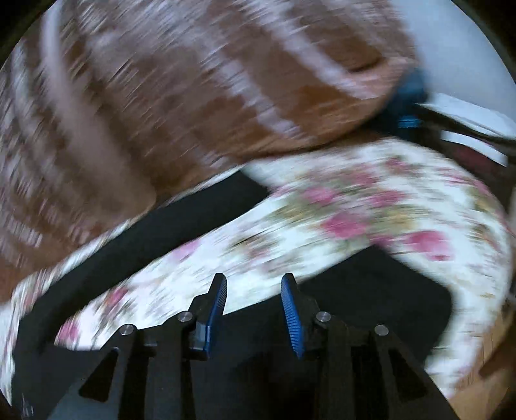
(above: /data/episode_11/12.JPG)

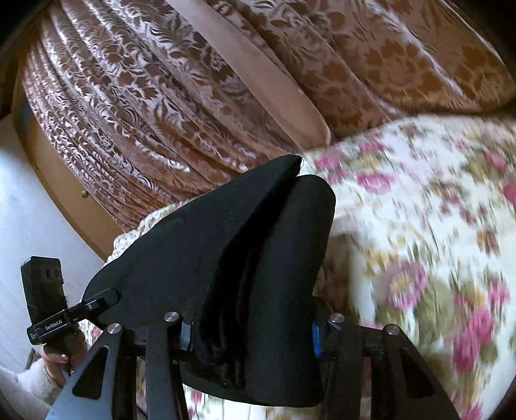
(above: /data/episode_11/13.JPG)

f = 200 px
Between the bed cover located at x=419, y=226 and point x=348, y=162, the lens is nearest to the bed cover located at x=419, y=226.
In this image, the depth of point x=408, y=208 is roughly 19.6 cm.
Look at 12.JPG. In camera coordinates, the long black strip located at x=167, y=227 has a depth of 35.8 cm.
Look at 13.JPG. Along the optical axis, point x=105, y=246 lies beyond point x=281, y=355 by 133.7 cm.
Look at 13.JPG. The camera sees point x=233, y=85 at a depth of 44.7 cm.
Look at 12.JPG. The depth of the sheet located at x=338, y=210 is 29.9 cm.
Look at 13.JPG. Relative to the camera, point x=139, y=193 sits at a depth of 76.1 cm.
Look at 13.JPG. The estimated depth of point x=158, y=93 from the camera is 43.9 cm.
